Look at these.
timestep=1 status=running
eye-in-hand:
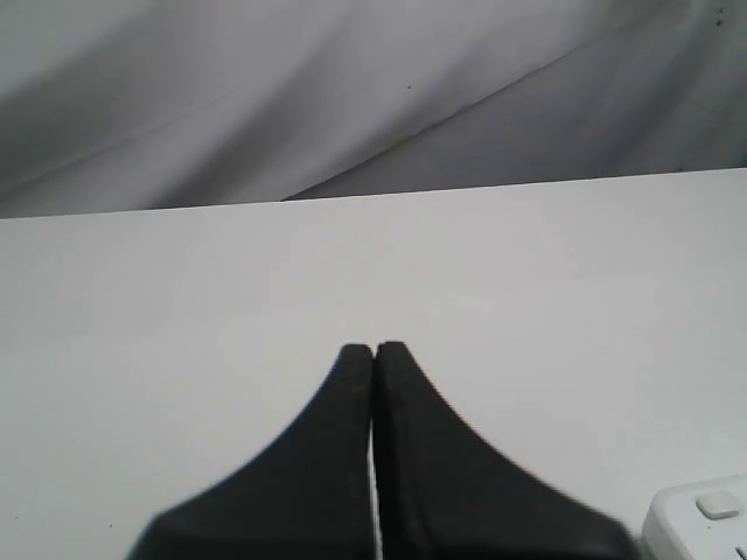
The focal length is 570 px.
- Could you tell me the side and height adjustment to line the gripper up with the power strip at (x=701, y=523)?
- right 15cm, then down 13cm
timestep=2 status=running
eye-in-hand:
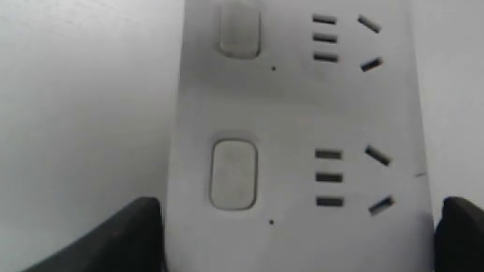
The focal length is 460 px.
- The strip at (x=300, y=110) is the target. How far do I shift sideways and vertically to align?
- left 0cm, then up 3cm
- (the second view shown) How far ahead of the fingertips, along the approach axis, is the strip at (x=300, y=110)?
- 2cm
